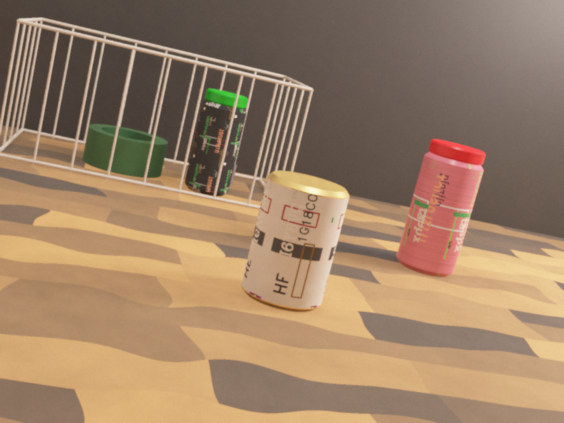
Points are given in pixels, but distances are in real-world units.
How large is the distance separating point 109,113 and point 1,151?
0.26 meters

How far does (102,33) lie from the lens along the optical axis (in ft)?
4.02

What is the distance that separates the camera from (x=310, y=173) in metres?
1.38

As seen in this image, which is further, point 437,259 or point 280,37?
point 280,37

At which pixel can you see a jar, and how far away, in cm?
(440, 208), 94.5 cm

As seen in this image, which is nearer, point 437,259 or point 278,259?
point 278,259

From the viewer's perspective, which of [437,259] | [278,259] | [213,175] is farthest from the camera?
[213,175]

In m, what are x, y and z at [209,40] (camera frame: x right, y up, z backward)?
(-0.114, 0.269, -1.289)

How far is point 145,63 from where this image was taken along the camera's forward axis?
1277 millimetres

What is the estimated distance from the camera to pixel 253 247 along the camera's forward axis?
28.27 inches

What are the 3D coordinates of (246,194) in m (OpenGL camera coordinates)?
(-0.051, 0.024, -1.181)

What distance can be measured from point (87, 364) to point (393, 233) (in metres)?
0.72

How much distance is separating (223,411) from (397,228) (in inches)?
29.65

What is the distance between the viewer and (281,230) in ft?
2.28

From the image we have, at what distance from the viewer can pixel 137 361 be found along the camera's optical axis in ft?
1.75

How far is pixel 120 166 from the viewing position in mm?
1105

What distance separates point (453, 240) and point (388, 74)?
1.587 feet

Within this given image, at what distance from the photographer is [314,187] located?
690mm
